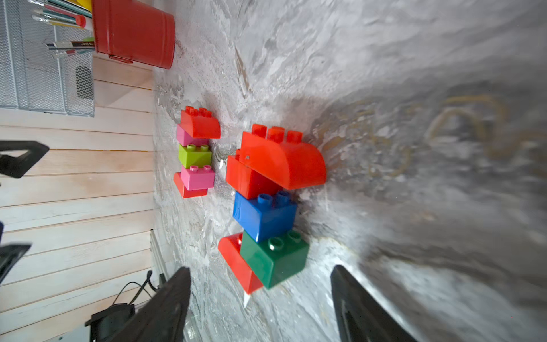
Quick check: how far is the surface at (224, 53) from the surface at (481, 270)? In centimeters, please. 23.7 cm
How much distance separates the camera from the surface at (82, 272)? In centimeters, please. 59.8 cm
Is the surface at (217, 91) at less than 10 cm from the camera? No
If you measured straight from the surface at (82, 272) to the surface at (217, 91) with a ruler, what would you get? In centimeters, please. 74.2 cm
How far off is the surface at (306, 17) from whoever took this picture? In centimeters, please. 12.1 cm
